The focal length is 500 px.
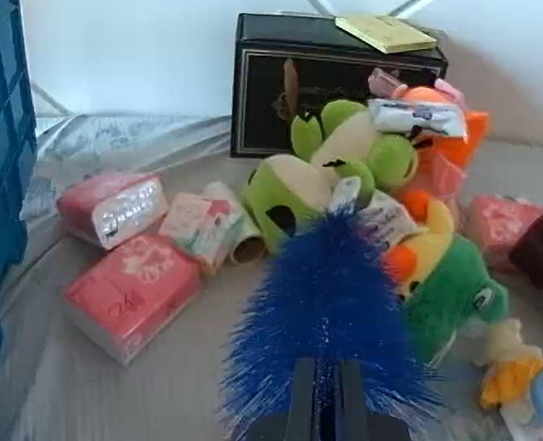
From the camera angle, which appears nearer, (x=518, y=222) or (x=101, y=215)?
(x=101, y=215)

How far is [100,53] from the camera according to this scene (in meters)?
0.747

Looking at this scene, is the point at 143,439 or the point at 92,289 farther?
the point at 92,289

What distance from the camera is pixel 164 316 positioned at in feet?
1.609

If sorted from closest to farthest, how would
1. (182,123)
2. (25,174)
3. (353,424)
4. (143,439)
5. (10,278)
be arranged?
(353,424), (143,439), (25,174), (10,278), (182,123)

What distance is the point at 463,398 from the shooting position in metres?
0.465

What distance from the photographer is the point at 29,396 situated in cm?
43.1

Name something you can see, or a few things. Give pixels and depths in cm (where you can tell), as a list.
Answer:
- green frog plush (454, 289): 44.0 cm
- black box (331, 84): 64.6 cm
- bed (143, 436): 42.0 cm
- blue bristle brush (331, 305)

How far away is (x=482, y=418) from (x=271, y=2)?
62.0cm

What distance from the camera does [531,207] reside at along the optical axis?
1.986ft

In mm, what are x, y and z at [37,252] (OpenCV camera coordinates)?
(-284, 36, 564)

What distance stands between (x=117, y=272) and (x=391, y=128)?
0.327 meters

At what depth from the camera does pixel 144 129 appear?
2.551 ft

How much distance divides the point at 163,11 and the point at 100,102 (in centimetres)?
19.6

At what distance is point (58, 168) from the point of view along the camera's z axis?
0.692 m

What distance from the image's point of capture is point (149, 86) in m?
0.791

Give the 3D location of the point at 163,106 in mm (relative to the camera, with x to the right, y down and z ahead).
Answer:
(-183, -189, 819)

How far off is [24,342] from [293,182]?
1.107ft
